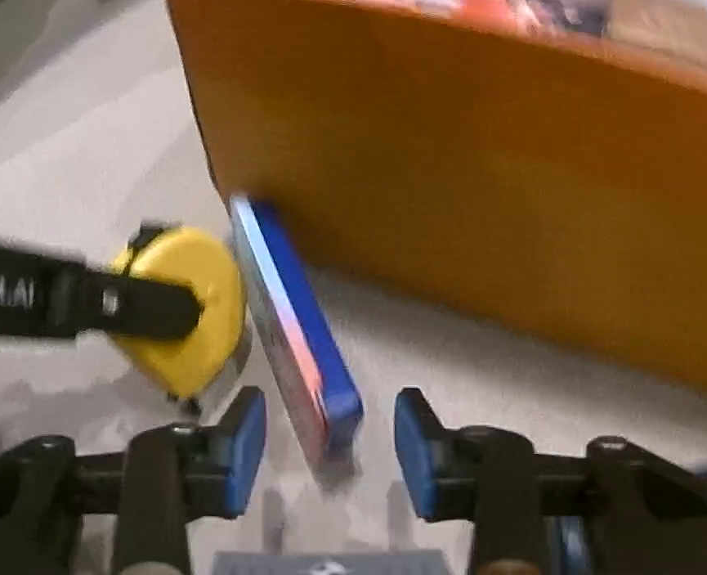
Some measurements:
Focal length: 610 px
Query: How far do you reckon the spot at (446, 380) is from the spot at (555, 367), in m?
Result: 0.038 meters
Query: When you look at this photo, can you tell me which of the two, the spot at (149, 115) or the spot at (446, 380), is positioned farther away from the camera that took it?
Result: the spot at (149, 115)
Query: does the spot at (491, 339) sit closer to the lens than the spot at (222, 101) does
Result: no
Query: If you stretched a string from the spot at (222, 101) straight to the spot at (702, 447), how long would it be, in m?
Result: 0.194 meters
Query: Report the depth value at the spot at (501, 132). Report lengths in m.
Result: 0.145 meters
Query: What distance is the spot at (555, 367) from the camera at, in m?
Result: 0.200 meters
Query: Depth estimate for the spot at (702, 447), please. Report lengths in m.
Result: 0.176 meters
